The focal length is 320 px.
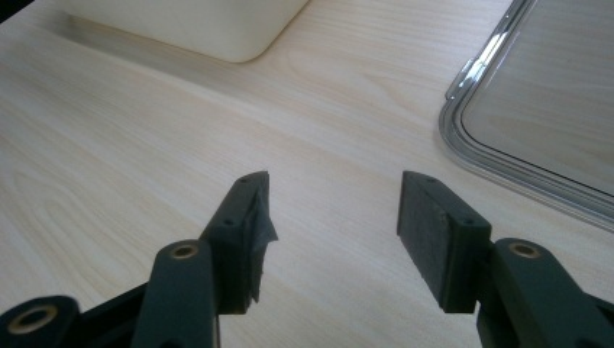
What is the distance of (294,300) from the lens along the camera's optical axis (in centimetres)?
15.8

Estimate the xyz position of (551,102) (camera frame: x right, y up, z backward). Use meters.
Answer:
(0.144, 0.042, -0.184)

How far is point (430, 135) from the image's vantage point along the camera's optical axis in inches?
7.50

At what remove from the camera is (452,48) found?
8.76 inches

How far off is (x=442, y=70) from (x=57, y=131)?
0.304 metres

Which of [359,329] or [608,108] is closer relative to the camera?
[359,329]

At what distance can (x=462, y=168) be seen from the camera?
0.176 m

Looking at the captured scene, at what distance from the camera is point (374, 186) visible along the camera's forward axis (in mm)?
181

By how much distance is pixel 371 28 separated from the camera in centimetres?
24.9

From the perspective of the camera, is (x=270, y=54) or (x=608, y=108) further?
(x=270, y=54)

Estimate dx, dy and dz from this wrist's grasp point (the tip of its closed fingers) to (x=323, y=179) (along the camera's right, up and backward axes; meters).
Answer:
(0.002, 0.003, -0.078)

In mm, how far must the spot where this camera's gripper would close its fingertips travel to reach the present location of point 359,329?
76

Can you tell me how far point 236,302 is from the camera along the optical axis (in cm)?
7.4

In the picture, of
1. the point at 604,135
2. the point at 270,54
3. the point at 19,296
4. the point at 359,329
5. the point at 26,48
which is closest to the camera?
the point at 359,329

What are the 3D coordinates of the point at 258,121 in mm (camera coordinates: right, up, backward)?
(-34, 37, -222)

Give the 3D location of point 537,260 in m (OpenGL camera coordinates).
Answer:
(0.048, -0.018, -0.065)

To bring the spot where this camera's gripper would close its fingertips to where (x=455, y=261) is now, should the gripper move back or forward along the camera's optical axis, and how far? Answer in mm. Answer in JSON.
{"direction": "back", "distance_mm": 39}

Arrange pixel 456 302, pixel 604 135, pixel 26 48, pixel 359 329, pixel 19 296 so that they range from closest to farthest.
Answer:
1. pixel 456 302
2. pixel 359 329
3. pixel 604 135
4. pixel 19 296
5. pixel 26 48

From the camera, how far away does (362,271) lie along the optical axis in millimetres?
159

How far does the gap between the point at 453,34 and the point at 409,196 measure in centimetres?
18.7

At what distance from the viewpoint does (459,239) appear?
7.2 centimetres

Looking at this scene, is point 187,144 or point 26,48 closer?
point 187,144

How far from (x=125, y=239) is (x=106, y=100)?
0.451 ft

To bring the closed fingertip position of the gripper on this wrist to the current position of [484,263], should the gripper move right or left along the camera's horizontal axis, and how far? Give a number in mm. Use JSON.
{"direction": "right", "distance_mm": 32}

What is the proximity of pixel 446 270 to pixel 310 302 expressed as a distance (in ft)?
0.315

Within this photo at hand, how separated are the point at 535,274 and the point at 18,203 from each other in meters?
0.301

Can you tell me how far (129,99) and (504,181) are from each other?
0.913 feet
